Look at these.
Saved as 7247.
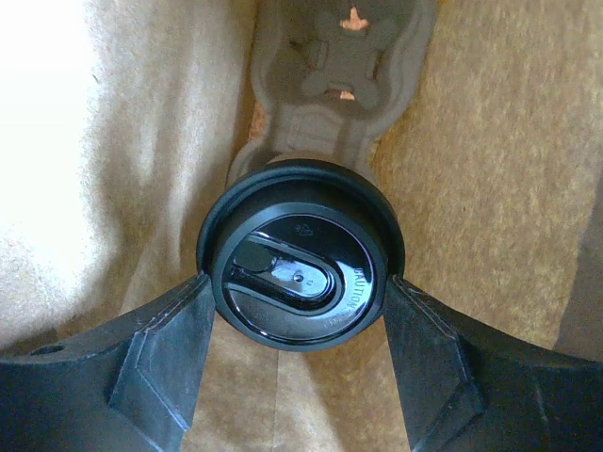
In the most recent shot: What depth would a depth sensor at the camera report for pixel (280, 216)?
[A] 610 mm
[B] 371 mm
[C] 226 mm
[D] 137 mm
D

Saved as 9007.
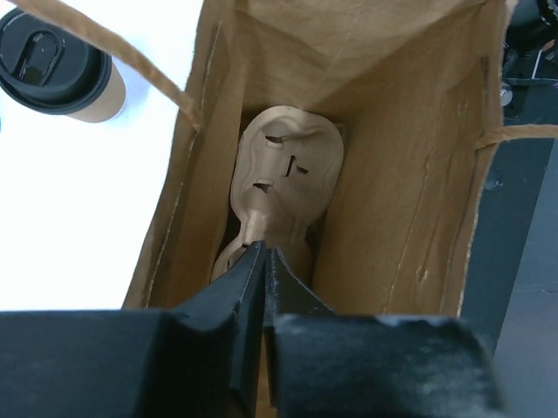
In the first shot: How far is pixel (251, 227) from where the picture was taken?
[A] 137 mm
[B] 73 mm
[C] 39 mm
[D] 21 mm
A

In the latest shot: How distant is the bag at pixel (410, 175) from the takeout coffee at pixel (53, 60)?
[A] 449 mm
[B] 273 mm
B

